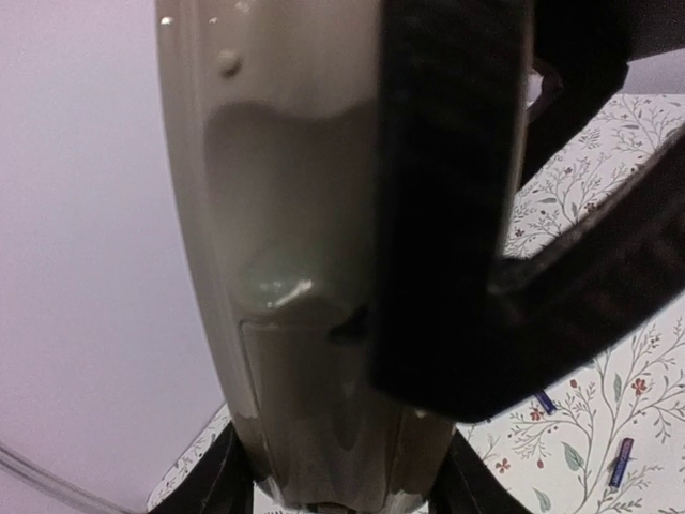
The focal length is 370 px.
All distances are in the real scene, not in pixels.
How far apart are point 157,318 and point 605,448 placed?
0.595 metres

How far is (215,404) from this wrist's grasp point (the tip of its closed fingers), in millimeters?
586

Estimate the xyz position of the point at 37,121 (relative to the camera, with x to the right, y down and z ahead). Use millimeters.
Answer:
(-431, -187, 377)

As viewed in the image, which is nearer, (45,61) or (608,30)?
(608,30)

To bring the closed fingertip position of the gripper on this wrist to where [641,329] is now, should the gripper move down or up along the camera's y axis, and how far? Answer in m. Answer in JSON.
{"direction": "down", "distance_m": 0.024}

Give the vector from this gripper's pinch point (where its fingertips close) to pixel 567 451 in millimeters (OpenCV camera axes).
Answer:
(201, 124, 152)

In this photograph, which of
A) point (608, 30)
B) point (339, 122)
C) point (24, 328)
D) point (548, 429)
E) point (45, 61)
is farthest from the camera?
point (24, 328)

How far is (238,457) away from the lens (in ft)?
0.256

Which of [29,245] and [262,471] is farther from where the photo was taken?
[29,245]

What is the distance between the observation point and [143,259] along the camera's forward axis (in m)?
0.498

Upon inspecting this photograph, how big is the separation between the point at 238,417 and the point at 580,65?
11.3 cm

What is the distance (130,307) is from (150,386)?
139mm

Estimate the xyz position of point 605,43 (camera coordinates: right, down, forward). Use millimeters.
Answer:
(68, -54, 66)

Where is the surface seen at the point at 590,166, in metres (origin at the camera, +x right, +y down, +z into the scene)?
(0.369, -0.126, 0.441)

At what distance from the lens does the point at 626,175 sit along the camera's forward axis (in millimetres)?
387

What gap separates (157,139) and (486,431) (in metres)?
0.566

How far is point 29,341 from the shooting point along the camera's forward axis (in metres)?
0.405

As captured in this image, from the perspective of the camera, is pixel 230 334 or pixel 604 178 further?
pixel 604 178

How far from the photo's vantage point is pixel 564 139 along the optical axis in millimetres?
79

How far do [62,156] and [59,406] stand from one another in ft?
1.281

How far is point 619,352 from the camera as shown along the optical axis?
0.889 feet

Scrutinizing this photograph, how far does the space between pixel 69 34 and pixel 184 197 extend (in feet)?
1.943

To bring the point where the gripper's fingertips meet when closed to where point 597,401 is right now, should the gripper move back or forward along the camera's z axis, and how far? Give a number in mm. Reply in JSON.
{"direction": "forward", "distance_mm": 163}

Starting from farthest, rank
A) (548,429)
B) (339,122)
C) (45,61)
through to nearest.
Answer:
(45,61) > (548,429) > (339,122)

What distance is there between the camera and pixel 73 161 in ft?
1.372

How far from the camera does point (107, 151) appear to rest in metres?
0.445

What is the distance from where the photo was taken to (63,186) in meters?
0.416
